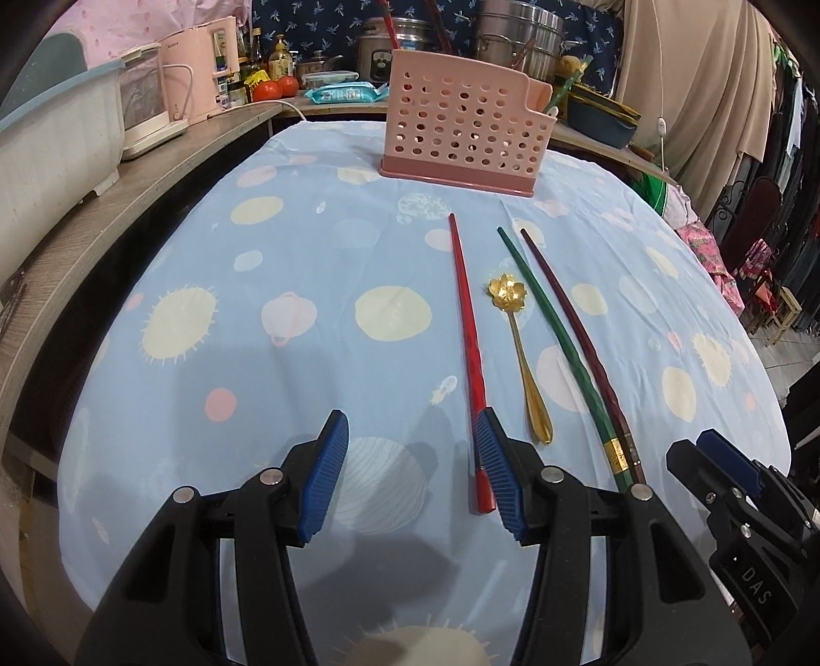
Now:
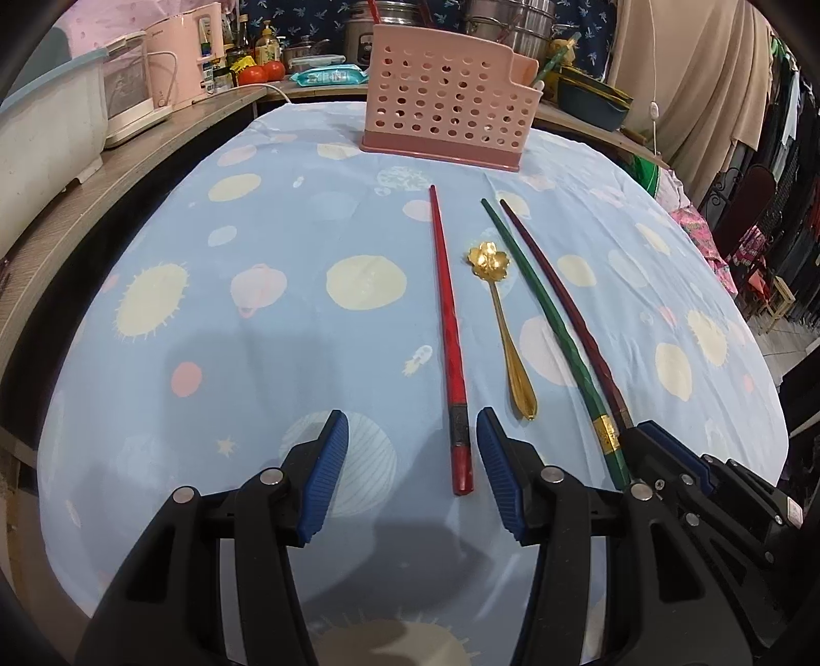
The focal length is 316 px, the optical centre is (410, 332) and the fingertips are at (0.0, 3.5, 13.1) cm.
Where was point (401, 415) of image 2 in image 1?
[428, 442]
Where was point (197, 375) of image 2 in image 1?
[231, 401]
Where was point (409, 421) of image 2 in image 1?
[436, 447]
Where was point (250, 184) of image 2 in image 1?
[273, 208]
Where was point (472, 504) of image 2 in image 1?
[493, 523]
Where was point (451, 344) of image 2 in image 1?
[475, 374]
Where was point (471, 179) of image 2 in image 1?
[488, 207]
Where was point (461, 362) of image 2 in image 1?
[484, 392]
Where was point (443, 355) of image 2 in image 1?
[467, 385]
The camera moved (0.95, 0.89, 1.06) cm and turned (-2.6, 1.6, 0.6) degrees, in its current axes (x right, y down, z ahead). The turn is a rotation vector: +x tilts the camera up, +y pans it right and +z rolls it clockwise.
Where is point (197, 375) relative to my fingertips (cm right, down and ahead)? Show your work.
Same point in image 1: (231, 401)
Lens distortion: too large to triangulate
Depth by eye ≈ 13.1 cm
Right of the camera ≈ -10.7 cm
Down from the camera ≈ 2.1 cm
From the fingertips = (right, down, depth) − fingertips = (-10.7, 2.1, 13.1) − (0.0, 3.5, 13.1) = (-10.7, -1.4, 0.0) cm
Between the fingers? no
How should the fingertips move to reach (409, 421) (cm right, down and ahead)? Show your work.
Same point in image 1: (436, 447)
Lens distortion: too large to triangulate
Depth by eye ≈ 13.4 cm
Right of the camera = (x − centre x) × depth ÷ focal length = (409 − 410) × 13.4 ÷ 316 = 0.0 cm
Down from the camera = (y − centre y) × depth ÷ focal length = (421 − 332) × 13.4 ÷ 316 = 3.8 cm
From the fingertips = (right, down, depth) − fingertips = (0.0, 3.8, 13.4) − (0.0, 3.5, 13.1) = (0.0, 0.3, 0.3) cm
Between the fingers? yes
